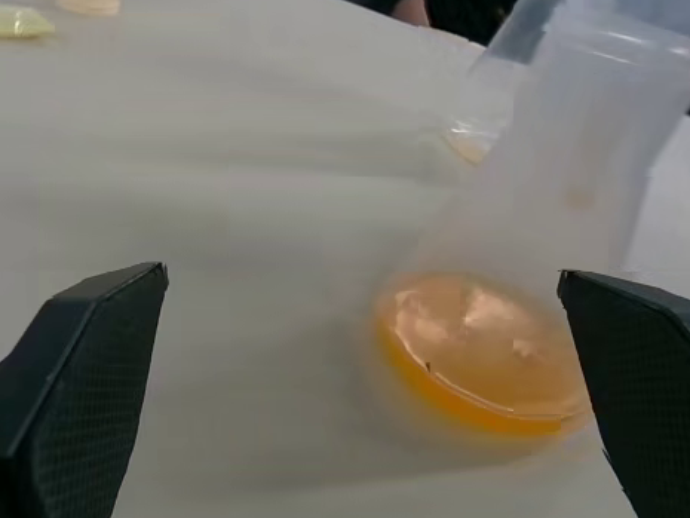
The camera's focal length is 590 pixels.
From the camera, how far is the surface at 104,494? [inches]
2.9
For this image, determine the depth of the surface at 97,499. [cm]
7.0
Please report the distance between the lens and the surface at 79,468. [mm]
66
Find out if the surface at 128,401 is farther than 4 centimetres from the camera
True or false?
True.
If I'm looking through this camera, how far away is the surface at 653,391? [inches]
3.0
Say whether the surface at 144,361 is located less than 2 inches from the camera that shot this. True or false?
False.
